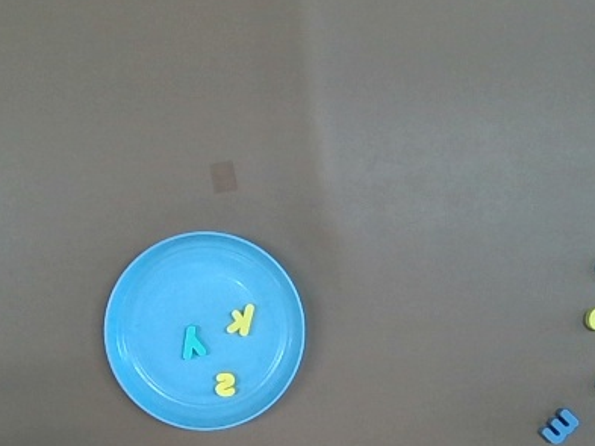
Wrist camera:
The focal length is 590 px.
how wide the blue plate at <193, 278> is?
19.8 cm
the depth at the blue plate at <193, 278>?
59.5 cm
